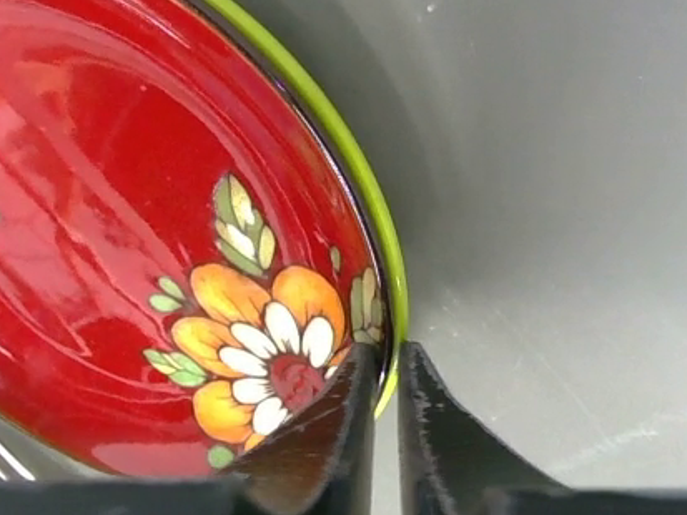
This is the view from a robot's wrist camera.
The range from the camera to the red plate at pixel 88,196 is 17 cm.
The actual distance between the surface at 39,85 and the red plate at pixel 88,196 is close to 3 cm.
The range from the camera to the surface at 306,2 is 13 cm.
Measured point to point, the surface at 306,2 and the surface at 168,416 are 12 cm apart.
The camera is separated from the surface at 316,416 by 10 cm.
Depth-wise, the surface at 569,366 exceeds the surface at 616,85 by 4 cm.
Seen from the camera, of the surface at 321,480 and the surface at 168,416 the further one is the surface at 168,416.
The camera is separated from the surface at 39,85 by 16 cm.
